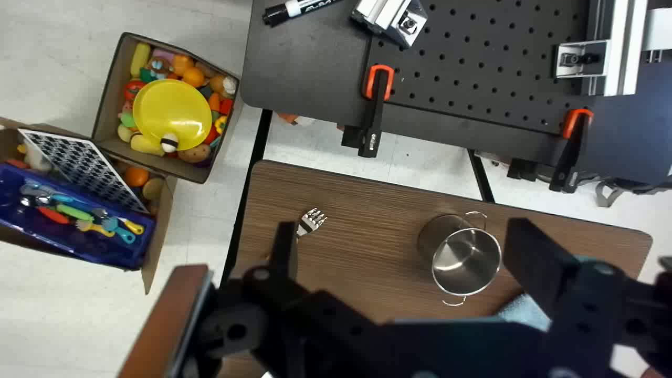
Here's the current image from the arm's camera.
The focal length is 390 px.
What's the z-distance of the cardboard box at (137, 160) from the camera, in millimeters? 1024 mm
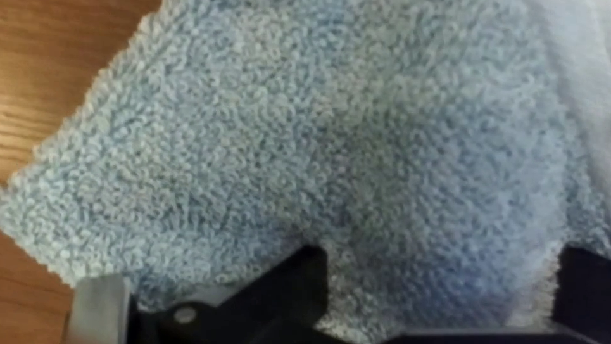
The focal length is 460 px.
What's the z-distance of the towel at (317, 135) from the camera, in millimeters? 138 mm
